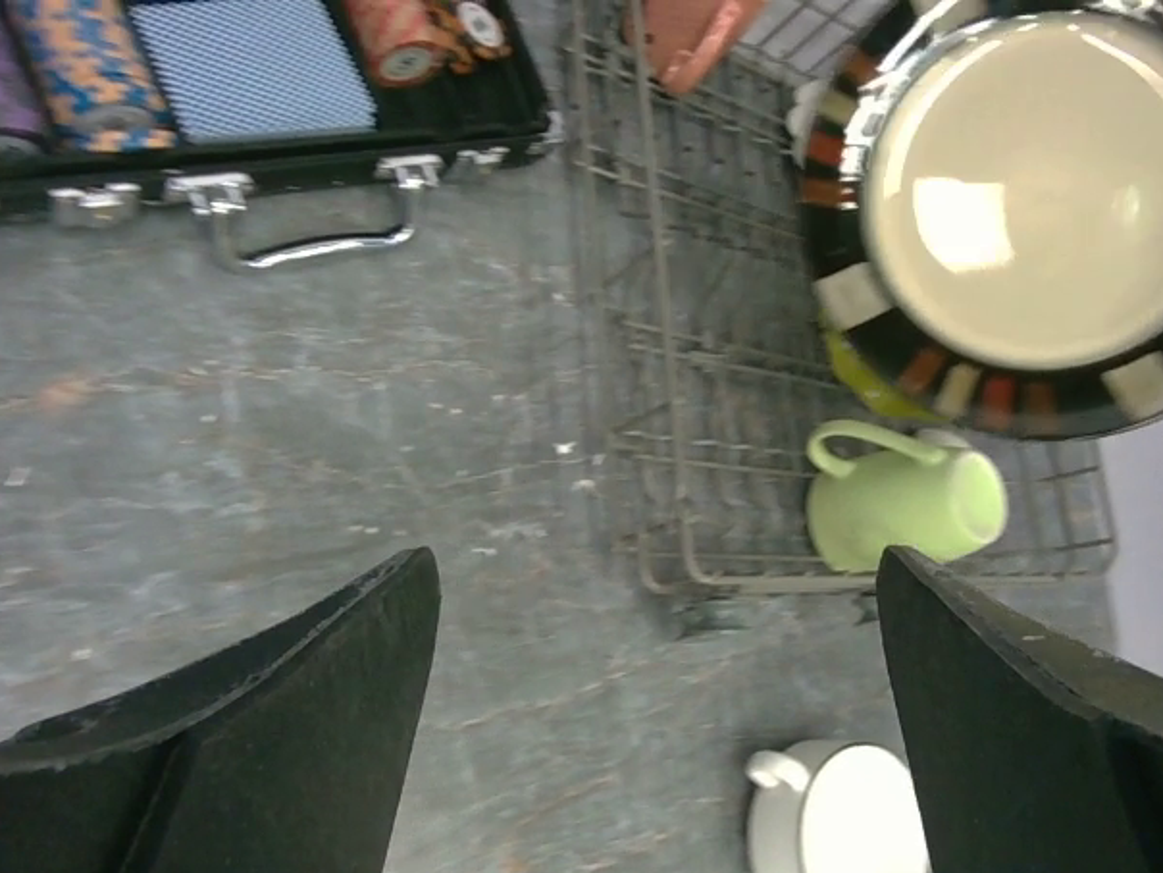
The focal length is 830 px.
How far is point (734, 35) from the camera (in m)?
0.531
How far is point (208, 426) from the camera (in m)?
0.361
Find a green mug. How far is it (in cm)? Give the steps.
Location: (913, 496)
Edges: (809, 496), (1006, 496)
Size in pixels = 1006 - 809 = 197 px
Physical size ≈ 12.1 cm
Distance from the camera = focal length * physical size / size in pixels = 830 * 12.1 / 197 = 51.0 cm
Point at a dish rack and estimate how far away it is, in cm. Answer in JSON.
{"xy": [721, 390], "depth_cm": 55.0}
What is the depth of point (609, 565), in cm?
46.6
